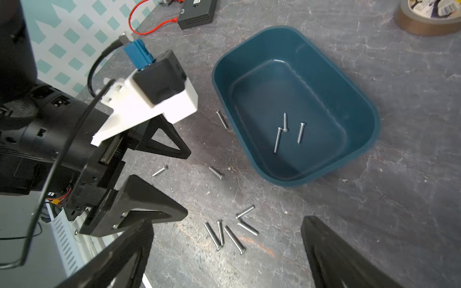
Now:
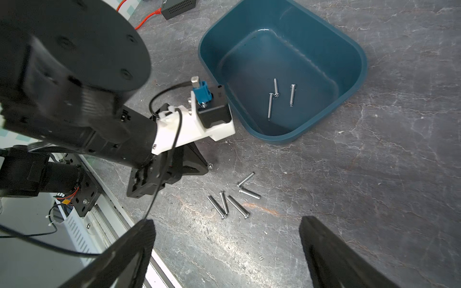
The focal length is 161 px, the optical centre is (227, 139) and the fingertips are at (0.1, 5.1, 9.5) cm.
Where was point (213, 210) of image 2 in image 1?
[208, 238]
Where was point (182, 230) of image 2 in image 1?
[174, 254]
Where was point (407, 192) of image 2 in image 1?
[405, 255]
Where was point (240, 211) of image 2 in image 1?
[236, 244]
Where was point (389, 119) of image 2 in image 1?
[393, 177]
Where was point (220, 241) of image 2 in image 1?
[212, 272]
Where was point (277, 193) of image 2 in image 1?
[275, 233]
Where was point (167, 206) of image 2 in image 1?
[162, 226]
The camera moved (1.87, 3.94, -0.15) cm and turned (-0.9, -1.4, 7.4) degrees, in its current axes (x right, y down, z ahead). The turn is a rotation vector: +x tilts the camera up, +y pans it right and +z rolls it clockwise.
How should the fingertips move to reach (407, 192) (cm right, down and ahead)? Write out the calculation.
Match in image 1: (405, 255)
Lens distortion: small, but non-square pixels can throw off triangulation
Depth ~ 19.1 cm
Right of the camera ~ 21.5 cm
Down from the camera ~ 5.9 cm
Offset = (right, down, depth) - fingertips = (21.5, 5.9, 19.1) - (0.1, 5.1, 9.5) = (21.4, 0.8, 9.6) cm
Is that point where the fingertips would close? no
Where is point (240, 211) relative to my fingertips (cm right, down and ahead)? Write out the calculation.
Match in image 1: (236, 244)
Lens distortion: small
Corrected for the turn = (236, 244) rotated by (0.9, 1.4, -7.4) degrees = (253, 238)
Parallax in y = 238 - 211 = 27 px
Pixels from centre = 238 - 139 = 99 px
Depth = (focal length * move down - pixels from centre * move ahead) / parallax = (161 * 3.94 - 99 * (-0.15)) / 27 = (634.34 - (-14.85)) / 27 = 649.19 / 27 = 24.0 cm
Right of the camera ~ 2.1 cm
Down from the camera ~ 9.9 cm
Offset = (right, down, depth) - fingertips = (2.1, 9.9, 24.0) - (0.1, 5.1, 9.5) = (2.0, 4.8, 14.5) cm
Is that point where the fingertips would close? no
